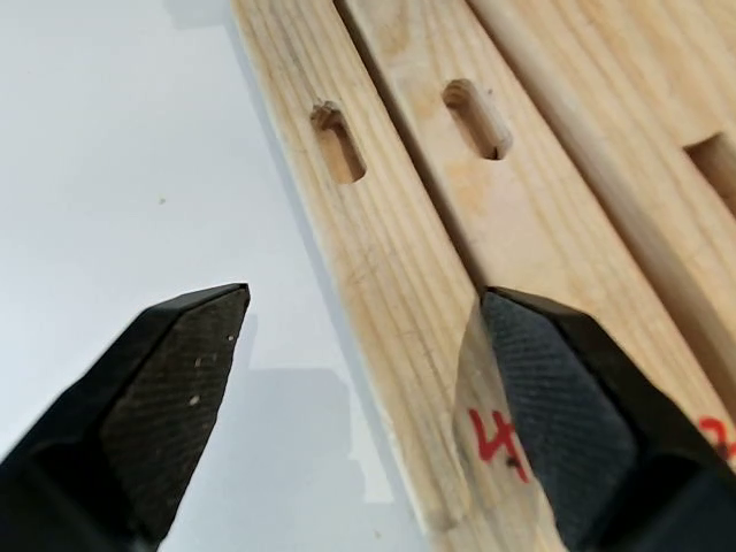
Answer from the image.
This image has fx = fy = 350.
The point at 427,469 lies at roughly 8.5 cm from the camera.
The vector from the point at 427,469 to the point at 581,142 has a length of 10.2 cm.
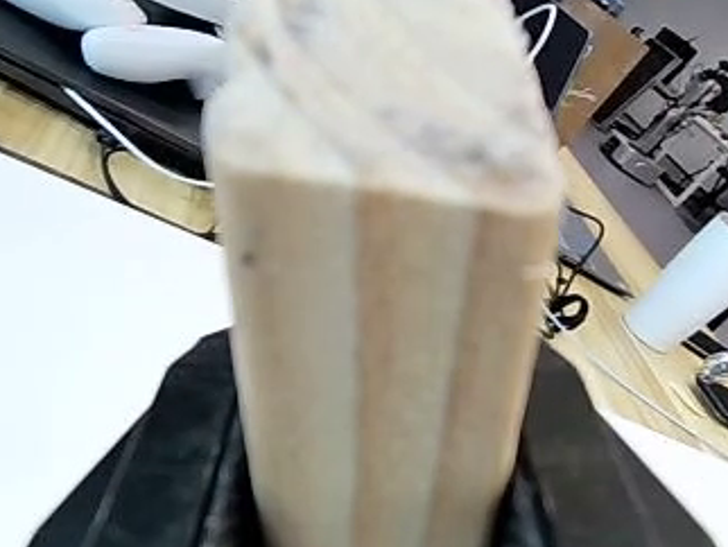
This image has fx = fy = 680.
The point at 130,116 lies at roughly 50.3 cm from the camera.
The vector from the point at 717,419 to the point at 432,469 has a length of 86.6 cm.
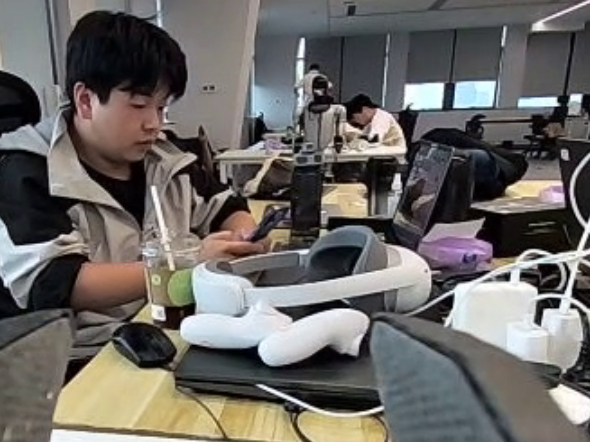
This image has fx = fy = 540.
The point at 18,175 lies at roughly 93.5 cm from the camera.
The vector from the point at 419,166 to the point at 18,175 has a length of 73.8 cm.
